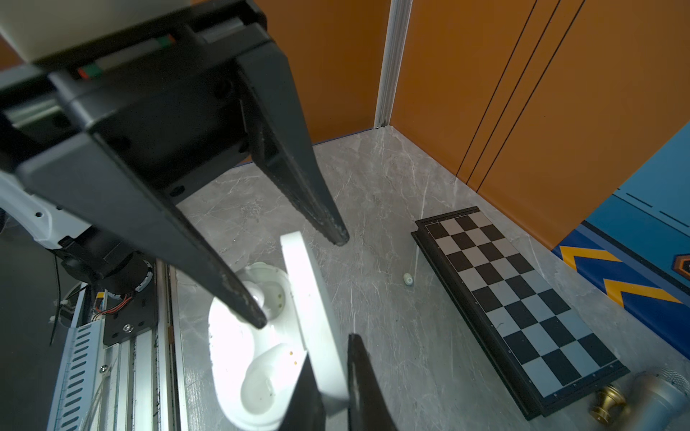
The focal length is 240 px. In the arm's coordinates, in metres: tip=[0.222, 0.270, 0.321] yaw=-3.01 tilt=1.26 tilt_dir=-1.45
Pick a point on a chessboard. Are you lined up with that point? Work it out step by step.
Chessboard: pixel (552, 361)
Spot straight below the gripper: (334, 346)
Gap right in the picture ~ 0.316 m
Gap up in the picture ~ 0.068 m (as if seen from straight overhead; perspective puts the point's pixel below the landing spot)
Picture right, in the arm's axes = (cos(yaw), sin(yaw)) = (cos(-3.01), sin(-3.01)) = (-0.991, -0.131)
Picture up, in the arm's axes = (-sin(yaw), cos(yaw)) = (0.131, -0.991)
Move = gap right * picture right + gap up * picture up = 0.316 * (-0.991, -0.131) + 0.068 * (0.131, -0.991) = (-0.304, -0.109) m
Target = tip + move = (0.222, 0.270) + (-0.304, -0.109) = (-0.082, 0.161) m
Length of the move = sqrt((-0.304)**2 + (-0.109)**2) = 0.323 m
Lined up (within 0.02 m)? 0.323 >= 0.02, so no
